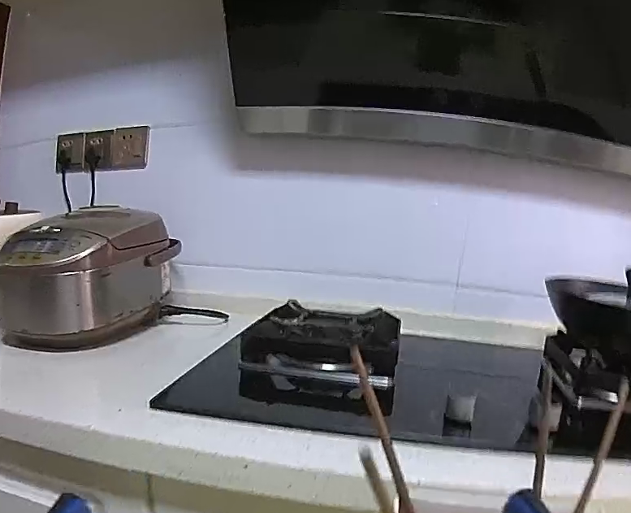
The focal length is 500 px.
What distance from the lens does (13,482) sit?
530 millimetres

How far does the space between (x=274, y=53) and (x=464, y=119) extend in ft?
1.14

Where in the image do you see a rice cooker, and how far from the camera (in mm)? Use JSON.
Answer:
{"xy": [81, 287], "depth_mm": 719}

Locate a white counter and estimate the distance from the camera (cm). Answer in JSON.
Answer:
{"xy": [41, 384], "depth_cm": 57.2}

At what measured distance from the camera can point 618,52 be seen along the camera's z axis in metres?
0.70

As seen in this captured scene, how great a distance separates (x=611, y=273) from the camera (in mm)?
917

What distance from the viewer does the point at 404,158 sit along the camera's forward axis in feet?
3.19

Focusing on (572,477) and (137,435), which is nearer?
(572,477)

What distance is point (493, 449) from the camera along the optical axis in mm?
462

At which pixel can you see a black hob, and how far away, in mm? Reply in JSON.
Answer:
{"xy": [422, 393], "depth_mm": 616}

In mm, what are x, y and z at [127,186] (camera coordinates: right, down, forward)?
(-420, -171, 1080)

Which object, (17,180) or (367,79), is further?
(17,180)

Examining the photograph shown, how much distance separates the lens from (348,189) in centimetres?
99.9

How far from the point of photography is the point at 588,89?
75.3 centimetres

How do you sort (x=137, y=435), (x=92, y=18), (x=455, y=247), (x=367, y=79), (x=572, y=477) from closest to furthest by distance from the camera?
1. (x=572, y=477)
2. (x=137, y=435)
3. (x=367, y=79)
4. (x=455, y=247)
5. (x=92, y=18)

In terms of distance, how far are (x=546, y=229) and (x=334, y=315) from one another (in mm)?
489

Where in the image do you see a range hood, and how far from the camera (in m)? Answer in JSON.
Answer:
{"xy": [471, 10], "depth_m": 0.728}

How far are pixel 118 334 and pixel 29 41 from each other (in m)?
0.89

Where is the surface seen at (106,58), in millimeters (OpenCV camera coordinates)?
(-483, -495, 1066)

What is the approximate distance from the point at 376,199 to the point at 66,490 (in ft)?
2.47

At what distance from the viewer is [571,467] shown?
429 millimetres
